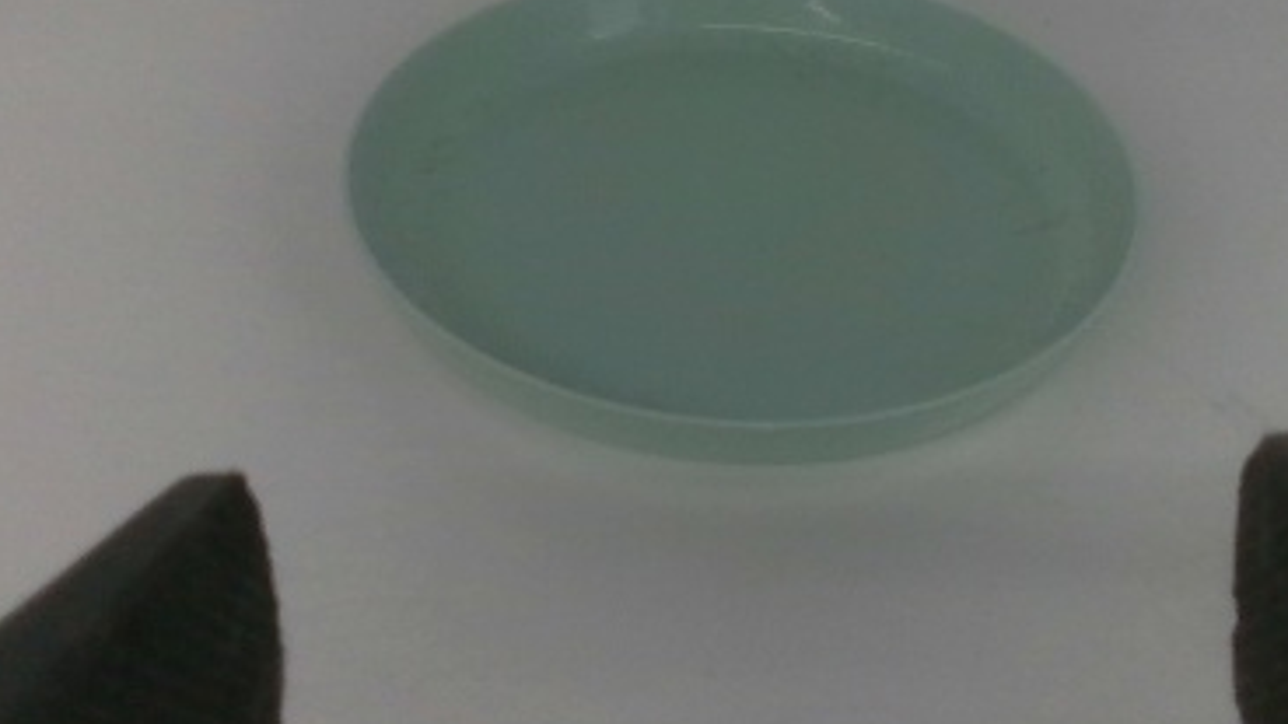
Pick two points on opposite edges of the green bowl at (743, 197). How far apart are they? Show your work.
Actual size ~ 17.7 cm
Opposite edges: (347, 172), (1123, 250)
Size in the image = sqrt((1123 - 347)**2 + (250 - 172)**2) = 780 px
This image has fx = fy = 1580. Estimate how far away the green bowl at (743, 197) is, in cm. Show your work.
Depth = focal length * actual size / size in the image = 1580 * 17.7 / 780 = 35.9 cm
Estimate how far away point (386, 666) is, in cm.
26.9
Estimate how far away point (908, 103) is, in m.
0.421
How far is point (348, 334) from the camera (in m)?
0.341
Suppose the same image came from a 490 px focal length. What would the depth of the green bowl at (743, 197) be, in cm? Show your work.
Depth = focal length * actual size / size in the image = 490 * 17.7 / 780 = 11.1 cm
